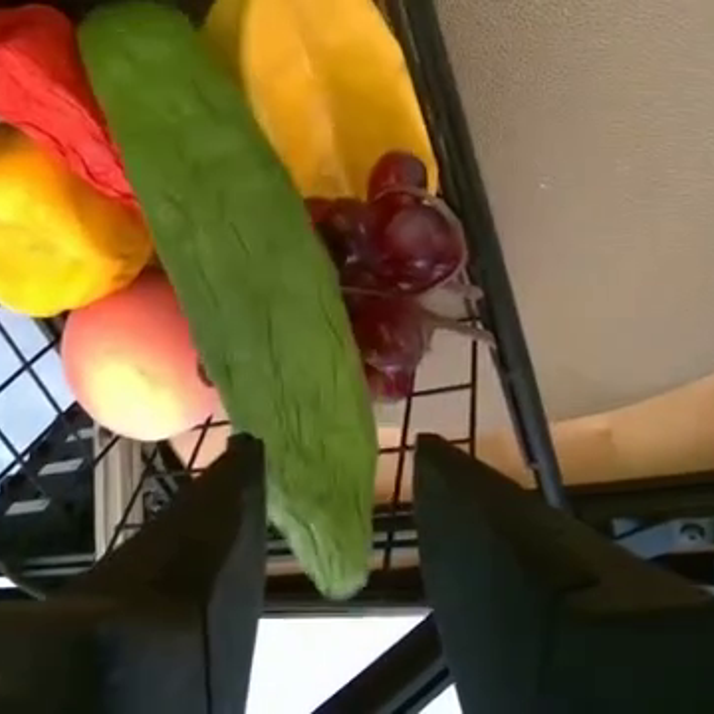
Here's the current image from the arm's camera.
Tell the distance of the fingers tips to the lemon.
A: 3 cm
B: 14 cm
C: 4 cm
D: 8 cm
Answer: B
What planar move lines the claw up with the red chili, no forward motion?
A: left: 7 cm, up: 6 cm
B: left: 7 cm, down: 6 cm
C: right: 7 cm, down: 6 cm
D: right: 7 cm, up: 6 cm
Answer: A
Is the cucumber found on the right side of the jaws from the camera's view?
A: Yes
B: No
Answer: B
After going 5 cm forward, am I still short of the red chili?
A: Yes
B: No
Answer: A
